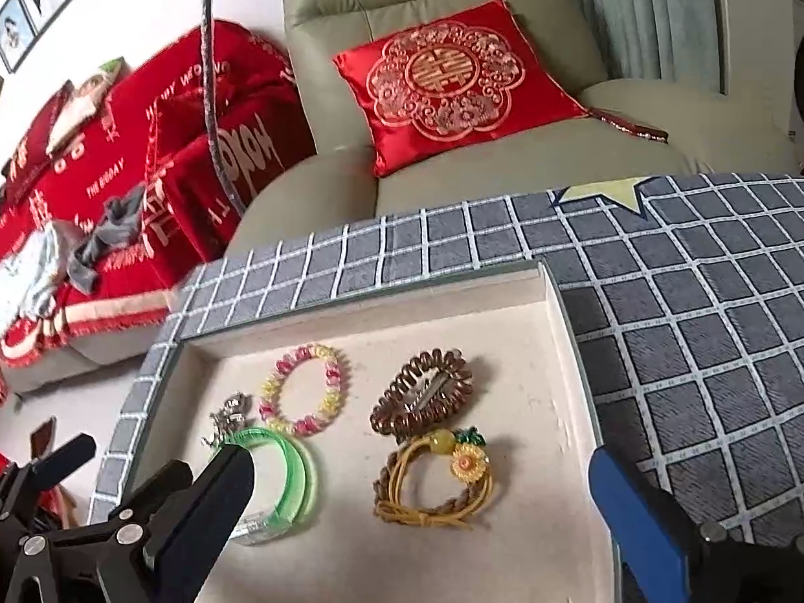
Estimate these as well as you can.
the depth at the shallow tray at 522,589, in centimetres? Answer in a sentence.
In camera coordinates, the shallow tray at 522,589 has a depth of 14.7 centimetres.
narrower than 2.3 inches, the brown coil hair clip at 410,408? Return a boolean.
True
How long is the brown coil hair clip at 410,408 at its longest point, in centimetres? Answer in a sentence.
The span of the brown coil hair clip at 410,408 along its longest direction is 6.1 centimetres.
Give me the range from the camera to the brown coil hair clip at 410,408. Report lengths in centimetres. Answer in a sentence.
From where the picture was taken, the brown coil hair clip at 410,408 is about 21.2 centimetres away.
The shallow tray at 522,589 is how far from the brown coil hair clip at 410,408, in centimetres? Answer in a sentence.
The brown coil hair clip at 410,408 and the shallow tray at 522,589 are 11.1 centimetres apart.
